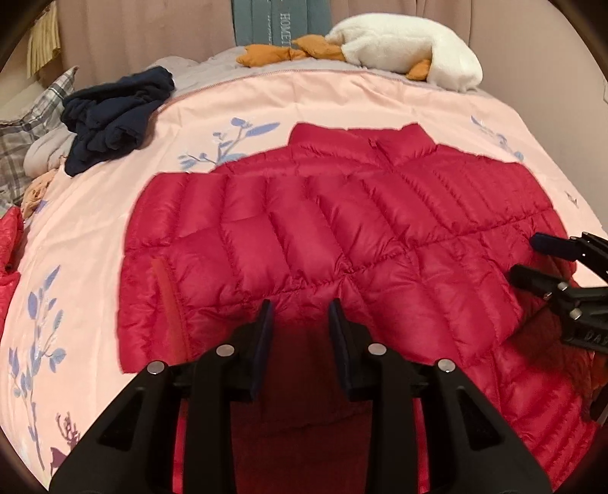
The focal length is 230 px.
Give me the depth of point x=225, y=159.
Approximately 0.289 metres.
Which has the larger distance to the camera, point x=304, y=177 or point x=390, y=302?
Point x=304, y=177.
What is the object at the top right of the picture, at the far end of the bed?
A white plush toy with orange feet
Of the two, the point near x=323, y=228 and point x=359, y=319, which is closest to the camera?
Point x=359, y=319.
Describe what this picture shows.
A red quilted puffer jacket is spread out on a bed with a pale, leaf-patterned sheet, with black gripper fingers in front of it, a dark folded garment to the left and a white plush toy at the back.
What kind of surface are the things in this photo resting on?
A bed with a pale peach sheet
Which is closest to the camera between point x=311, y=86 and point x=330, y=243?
Point x=330, y=243.
